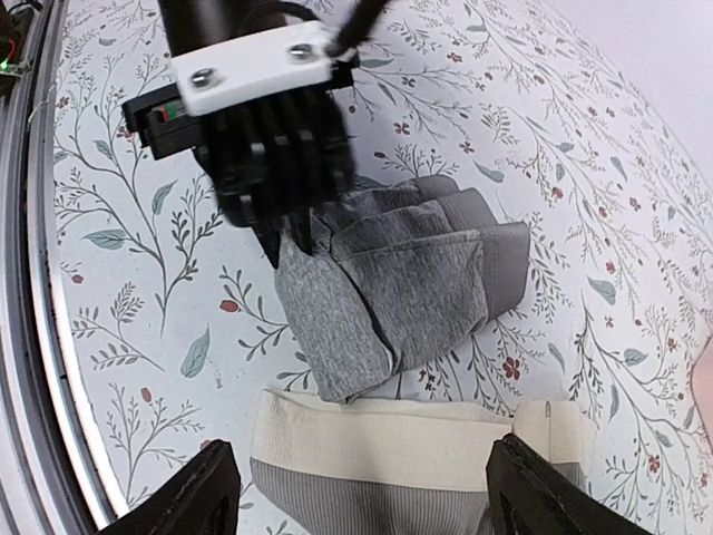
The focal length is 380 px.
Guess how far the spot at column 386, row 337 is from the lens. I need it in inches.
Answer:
approx. 7.5 inches
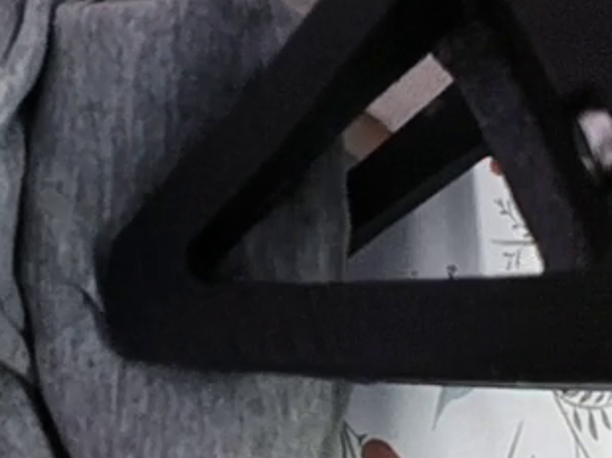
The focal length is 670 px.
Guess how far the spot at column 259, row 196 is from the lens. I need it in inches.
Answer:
approx. 3.2 inches
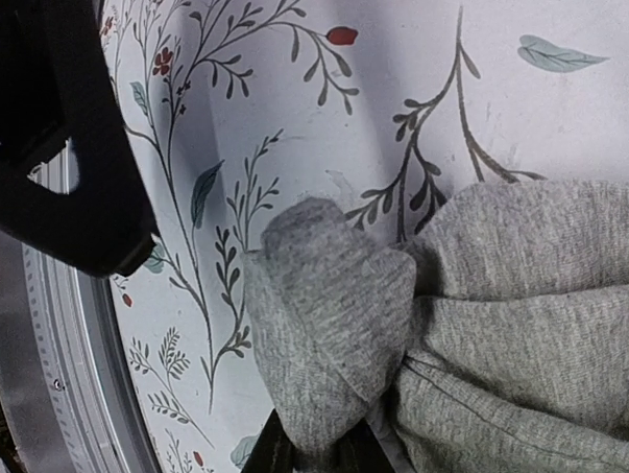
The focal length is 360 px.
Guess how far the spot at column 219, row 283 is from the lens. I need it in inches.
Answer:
approx. 5.2 inches
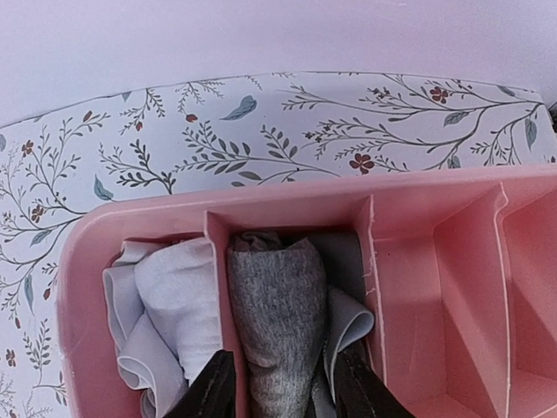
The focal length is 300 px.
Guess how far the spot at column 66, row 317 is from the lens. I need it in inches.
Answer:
approx. 3.6 inches
